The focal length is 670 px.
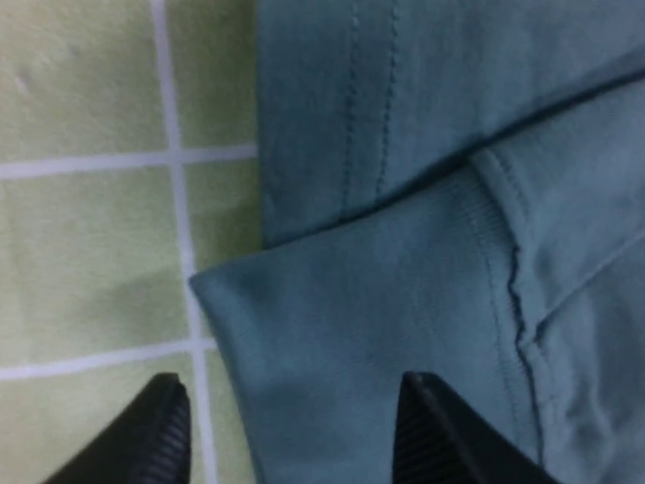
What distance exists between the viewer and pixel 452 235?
135 millimetres

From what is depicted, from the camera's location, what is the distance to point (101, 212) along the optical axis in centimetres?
12.5

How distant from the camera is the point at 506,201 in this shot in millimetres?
134

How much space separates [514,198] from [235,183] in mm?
54

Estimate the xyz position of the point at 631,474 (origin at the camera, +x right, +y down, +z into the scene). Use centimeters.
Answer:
(6.9, 5.2, 15.7)

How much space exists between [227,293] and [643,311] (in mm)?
88

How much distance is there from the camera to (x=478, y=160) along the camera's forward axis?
5.22 inches

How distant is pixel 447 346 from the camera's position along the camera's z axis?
140mm

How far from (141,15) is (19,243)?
0.157ft

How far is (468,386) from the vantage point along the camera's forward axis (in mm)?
144

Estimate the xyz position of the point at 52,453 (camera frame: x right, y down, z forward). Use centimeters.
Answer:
(-5.5, 4.4, 13.6)

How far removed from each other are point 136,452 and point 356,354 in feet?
0.198

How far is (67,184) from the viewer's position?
0.403 ft

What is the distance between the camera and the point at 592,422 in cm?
15.3

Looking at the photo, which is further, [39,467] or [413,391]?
[39,467]

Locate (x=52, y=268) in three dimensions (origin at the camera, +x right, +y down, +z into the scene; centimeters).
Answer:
(-5.1, 0.5, 12.6)

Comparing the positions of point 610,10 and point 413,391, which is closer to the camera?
point 413,391

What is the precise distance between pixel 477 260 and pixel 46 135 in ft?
0.280

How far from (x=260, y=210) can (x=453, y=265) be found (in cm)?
4.0

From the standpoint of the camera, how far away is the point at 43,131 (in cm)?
12.0

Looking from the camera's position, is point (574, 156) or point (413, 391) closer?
point (413, 391)
